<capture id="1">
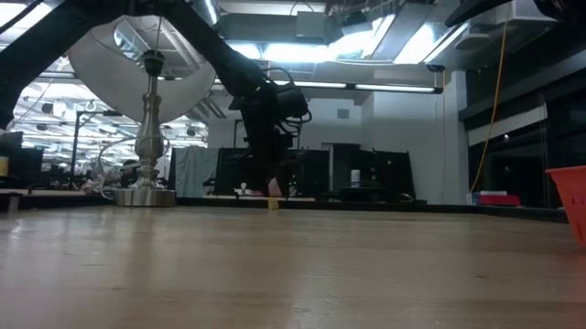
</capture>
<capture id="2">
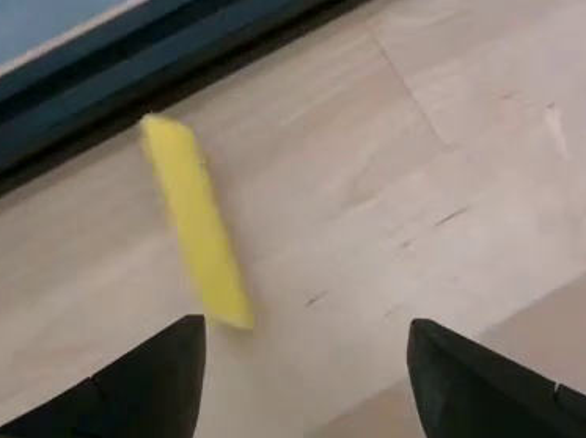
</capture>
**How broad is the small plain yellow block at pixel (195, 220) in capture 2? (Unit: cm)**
1.3 centimetres

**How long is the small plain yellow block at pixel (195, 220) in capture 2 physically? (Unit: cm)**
6.3 centimetres

